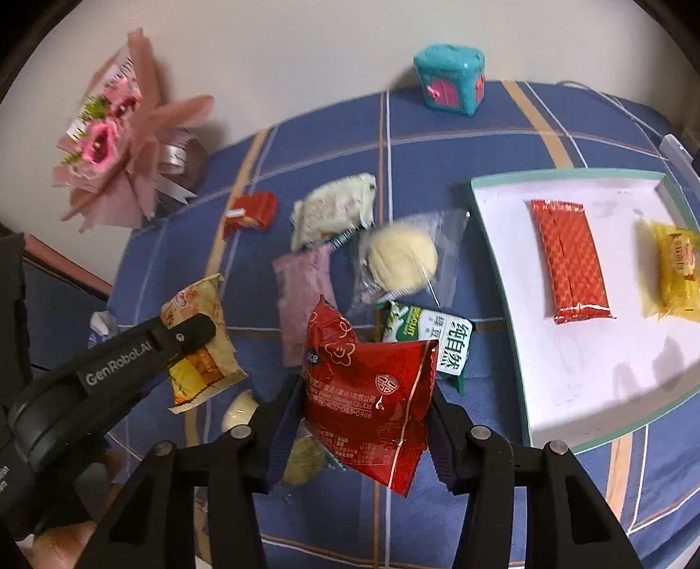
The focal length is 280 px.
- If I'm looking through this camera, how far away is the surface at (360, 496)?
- 171 millimeters
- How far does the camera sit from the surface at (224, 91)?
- 366 millimeters
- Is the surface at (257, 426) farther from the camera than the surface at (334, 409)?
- nope
